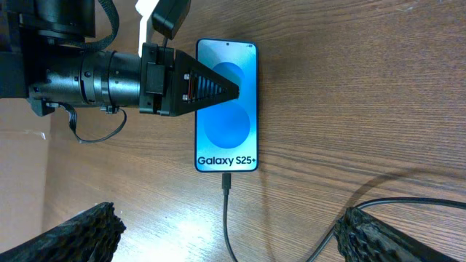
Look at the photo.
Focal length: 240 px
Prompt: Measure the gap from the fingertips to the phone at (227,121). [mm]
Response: About 196 millimetres.

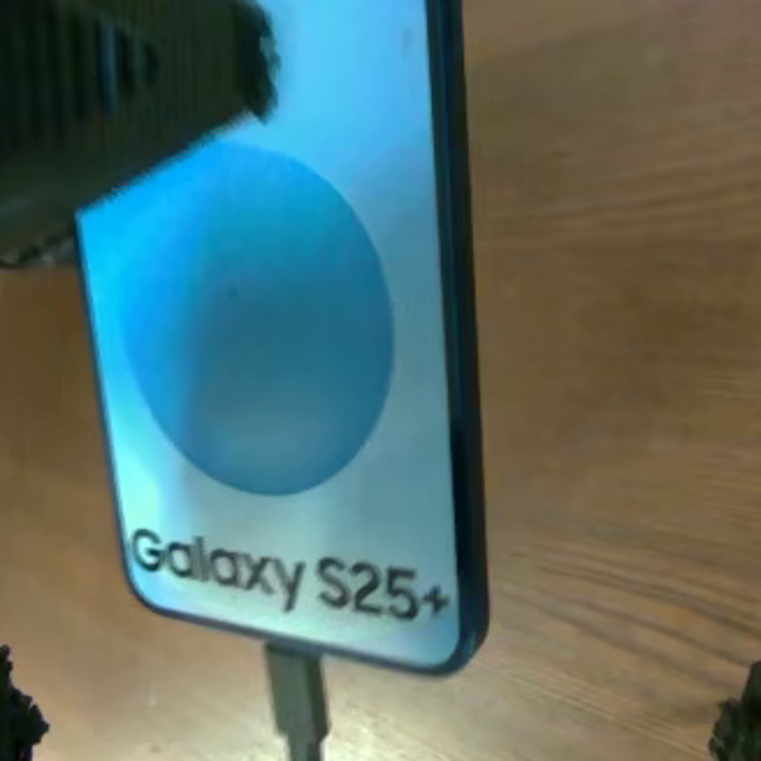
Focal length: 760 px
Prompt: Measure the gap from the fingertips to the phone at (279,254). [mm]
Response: About 64 millimetres.

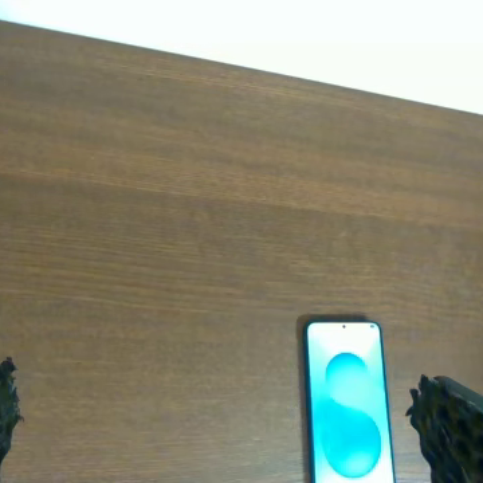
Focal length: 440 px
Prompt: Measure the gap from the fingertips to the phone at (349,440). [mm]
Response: About 326 millimetres.

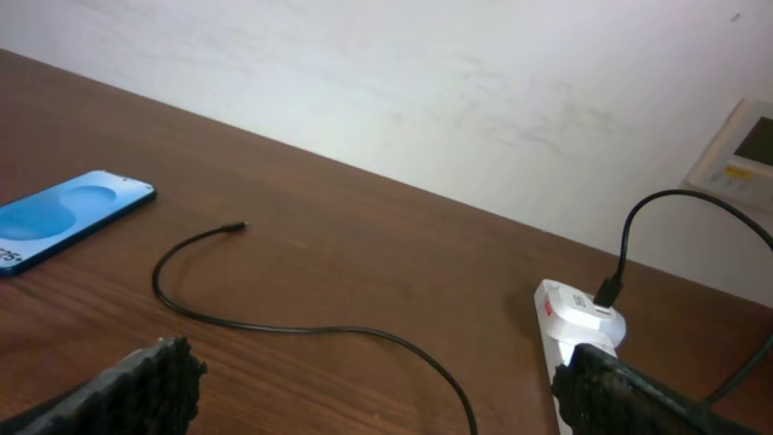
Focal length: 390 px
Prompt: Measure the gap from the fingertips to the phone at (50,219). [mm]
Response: About 379 millimetres.

